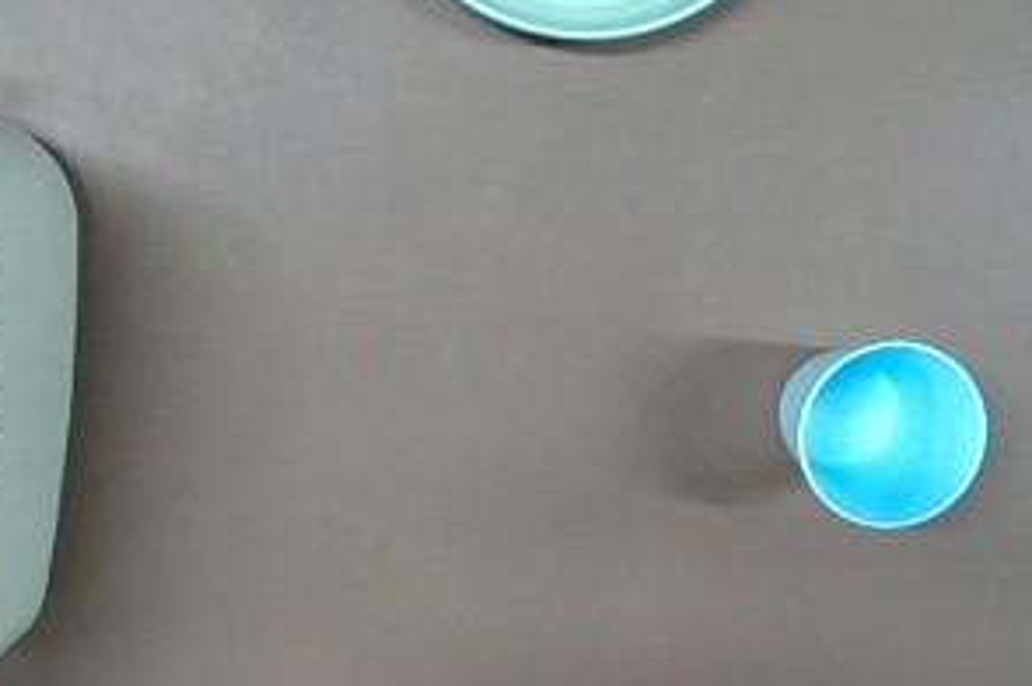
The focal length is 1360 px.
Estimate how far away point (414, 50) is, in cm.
60.7
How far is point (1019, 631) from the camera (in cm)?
65.7
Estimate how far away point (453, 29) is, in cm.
60.5
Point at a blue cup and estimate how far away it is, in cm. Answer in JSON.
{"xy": [883, 421], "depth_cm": 61.3}
